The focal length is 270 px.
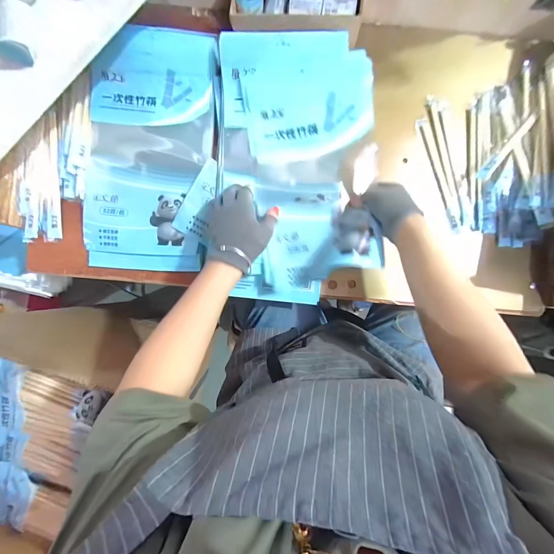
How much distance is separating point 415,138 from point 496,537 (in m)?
0.52

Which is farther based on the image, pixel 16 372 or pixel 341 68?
pixel 16 372

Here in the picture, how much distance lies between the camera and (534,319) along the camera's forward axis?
38.96 inches

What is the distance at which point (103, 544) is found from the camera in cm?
16.8

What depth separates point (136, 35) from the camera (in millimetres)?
430

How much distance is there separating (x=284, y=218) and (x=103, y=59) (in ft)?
1.28

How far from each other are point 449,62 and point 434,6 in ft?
0.29

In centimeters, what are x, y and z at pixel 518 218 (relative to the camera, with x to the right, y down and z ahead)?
(40.4, -9.8, 44.2)

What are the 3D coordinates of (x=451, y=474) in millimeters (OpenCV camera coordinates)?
(118, 134, 180)

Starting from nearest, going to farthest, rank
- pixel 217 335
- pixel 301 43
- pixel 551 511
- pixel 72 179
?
pixel 551 511 < pixel 301 43 < pixel 72 179 < pixel 217 335

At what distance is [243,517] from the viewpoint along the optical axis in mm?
170

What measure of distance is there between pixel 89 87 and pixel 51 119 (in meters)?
0.08

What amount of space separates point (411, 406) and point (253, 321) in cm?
33.1

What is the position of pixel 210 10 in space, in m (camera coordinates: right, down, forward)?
(-0.117, -0.469, 0.467)

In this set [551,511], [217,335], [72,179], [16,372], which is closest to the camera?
[551,511]

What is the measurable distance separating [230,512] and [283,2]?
0.65 m

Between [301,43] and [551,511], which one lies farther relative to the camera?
[301,43]

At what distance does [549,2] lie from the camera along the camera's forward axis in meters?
0.42

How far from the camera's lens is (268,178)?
44.9 cm

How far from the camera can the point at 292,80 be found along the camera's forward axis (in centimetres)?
42.1

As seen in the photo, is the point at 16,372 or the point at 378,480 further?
the point at 16,372

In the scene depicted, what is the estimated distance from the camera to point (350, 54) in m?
0.40

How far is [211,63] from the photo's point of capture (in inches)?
17.29
